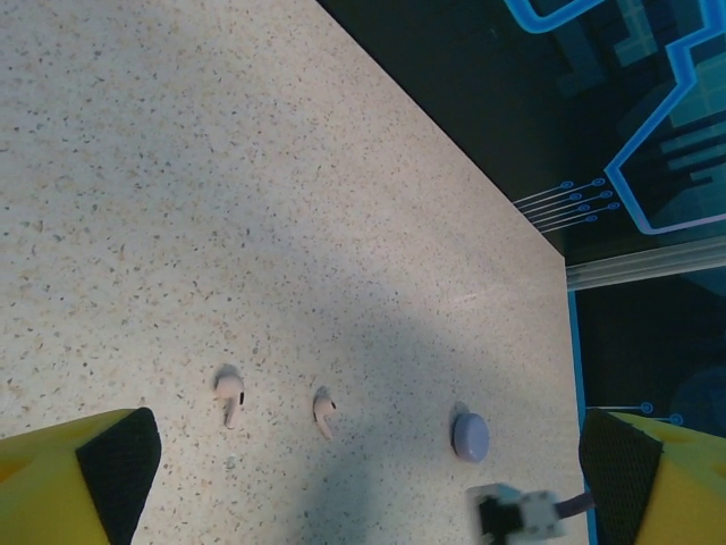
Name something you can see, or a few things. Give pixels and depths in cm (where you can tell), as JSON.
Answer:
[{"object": "cable", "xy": [516, 513]}, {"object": "round pale purple charging case", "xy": [470, 435], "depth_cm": 44.3}]

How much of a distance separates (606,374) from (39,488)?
89.6cm

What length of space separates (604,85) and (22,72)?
53.7cm

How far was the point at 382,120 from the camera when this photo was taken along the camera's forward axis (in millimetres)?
477

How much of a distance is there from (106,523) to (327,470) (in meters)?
0.27

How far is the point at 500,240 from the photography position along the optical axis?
2.121 feet

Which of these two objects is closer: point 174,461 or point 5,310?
point 5,310

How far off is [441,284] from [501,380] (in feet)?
0.54

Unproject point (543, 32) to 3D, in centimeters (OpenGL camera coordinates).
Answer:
(18.5, 24.5, -44.7)

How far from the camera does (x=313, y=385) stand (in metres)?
0.33

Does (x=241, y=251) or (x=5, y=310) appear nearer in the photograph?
(x=5, y=310)

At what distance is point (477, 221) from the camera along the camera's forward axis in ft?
1.97

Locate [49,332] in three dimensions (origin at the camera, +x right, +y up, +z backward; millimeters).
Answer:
(-154, -30, -215)

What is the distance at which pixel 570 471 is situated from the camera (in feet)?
2.17

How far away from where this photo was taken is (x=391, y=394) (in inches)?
15.60

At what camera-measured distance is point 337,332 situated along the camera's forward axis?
362 millimetres

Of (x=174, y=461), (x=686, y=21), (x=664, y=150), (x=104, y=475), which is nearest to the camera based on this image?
(x=104, y=475)

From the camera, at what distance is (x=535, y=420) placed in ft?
2.00
